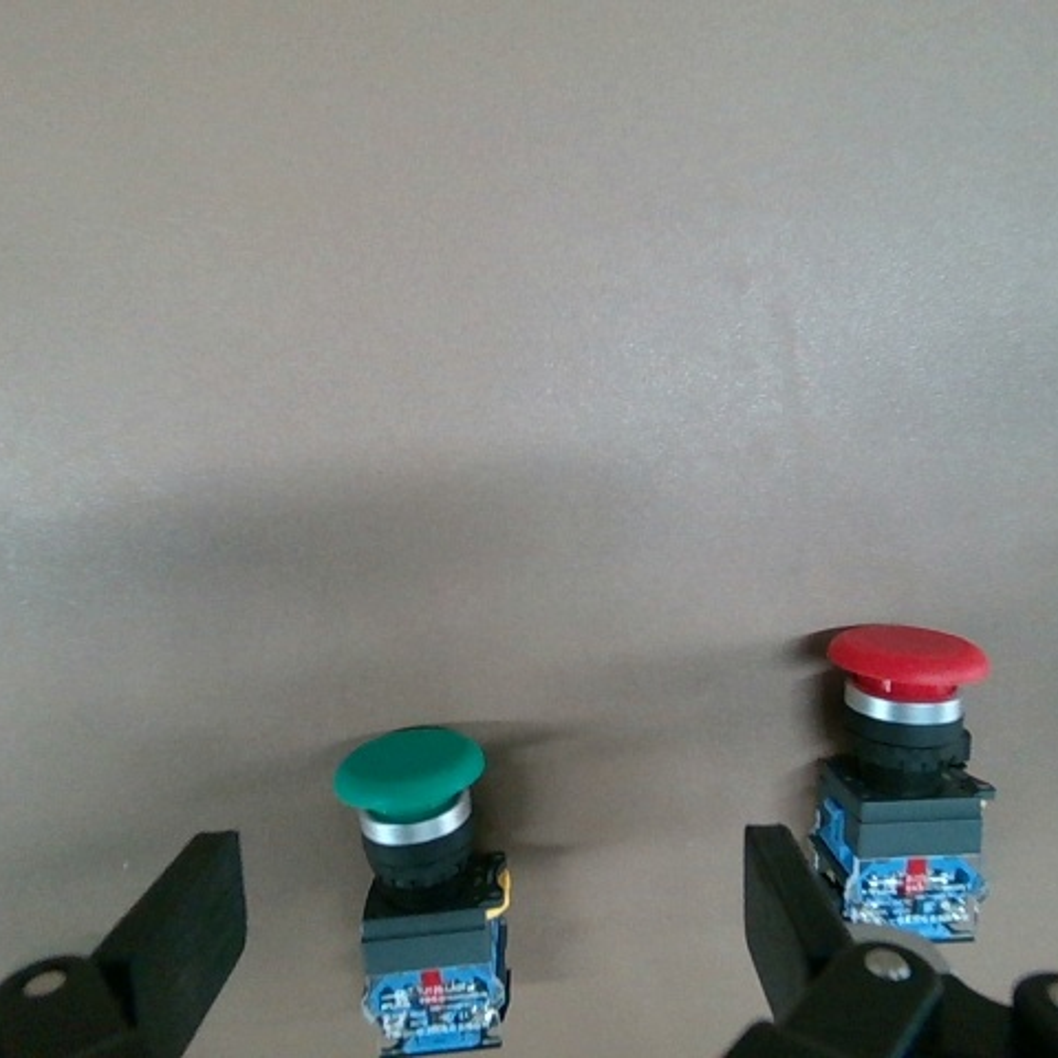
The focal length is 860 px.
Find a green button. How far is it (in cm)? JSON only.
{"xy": [404, 776], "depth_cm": 21.4}
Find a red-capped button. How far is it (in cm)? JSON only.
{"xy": [900, 662], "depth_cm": 20.9}
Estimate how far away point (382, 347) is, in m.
0.226
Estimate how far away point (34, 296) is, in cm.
22.3
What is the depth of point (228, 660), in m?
0.235
